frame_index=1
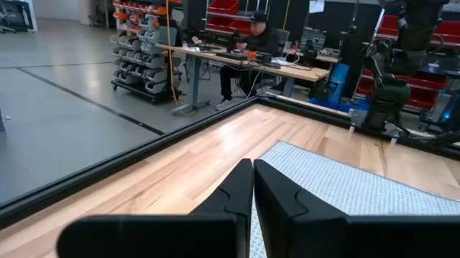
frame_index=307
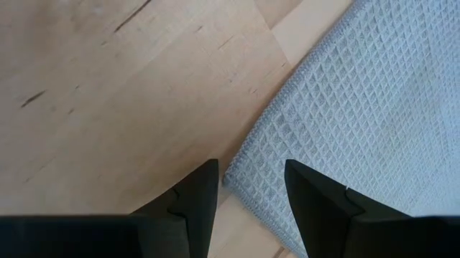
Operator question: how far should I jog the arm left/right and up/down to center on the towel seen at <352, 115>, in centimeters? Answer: 6.6 cm to the right, then 1.4 cm up.
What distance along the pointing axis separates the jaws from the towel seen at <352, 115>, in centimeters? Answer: 4.6 cm.
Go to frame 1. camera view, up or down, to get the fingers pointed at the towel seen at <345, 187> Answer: Down.
